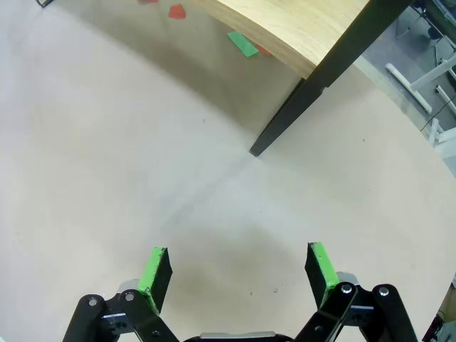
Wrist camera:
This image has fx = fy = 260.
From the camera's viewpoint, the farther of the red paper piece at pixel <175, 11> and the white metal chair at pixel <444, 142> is the white metal chair.
